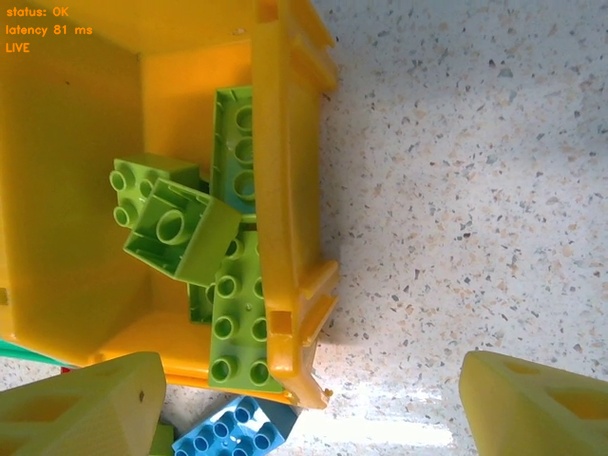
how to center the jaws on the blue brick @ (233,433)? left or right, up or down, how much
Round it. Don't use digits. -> Left: four centimetres, then down: eleven centimetres.
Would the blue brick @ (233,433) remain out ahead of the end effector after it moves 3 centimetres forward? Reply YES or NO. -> YES.
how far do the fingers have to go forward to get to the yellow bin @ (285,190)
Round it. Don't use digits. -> Three centimetres.
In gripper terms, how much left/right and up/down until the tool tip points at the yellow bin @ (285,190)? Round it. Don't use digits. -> Left: one centimetre, then up: four centimetres.
